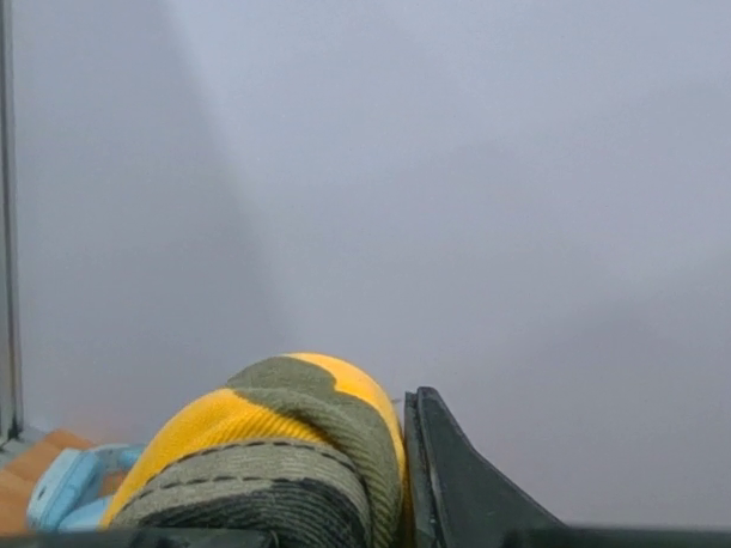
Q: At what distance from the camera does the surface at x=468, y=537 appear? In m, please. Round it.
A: 0.07
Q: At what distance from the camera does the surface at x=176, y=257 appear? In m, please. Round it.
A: 0.88
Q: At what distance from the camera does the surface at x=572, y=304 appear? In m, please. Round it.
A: 0.74
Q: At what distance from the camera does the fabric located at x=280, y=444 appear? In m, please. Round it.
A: 0.10
